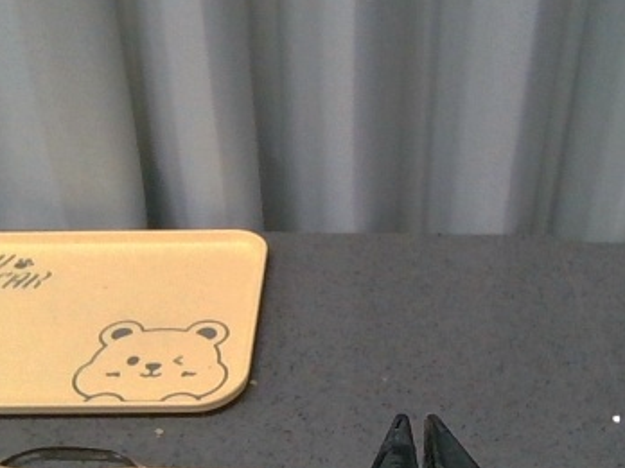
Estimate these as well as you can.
The camera sees the point at (505, 124) at a depth of 62.9 cm.
In camera coordinates, the point at (604, 298) has a depth of 57.4 cm.
Measured from the camera, the farther of the point at (514, 338) and the point at (577, 81) is the point at (577, 81).
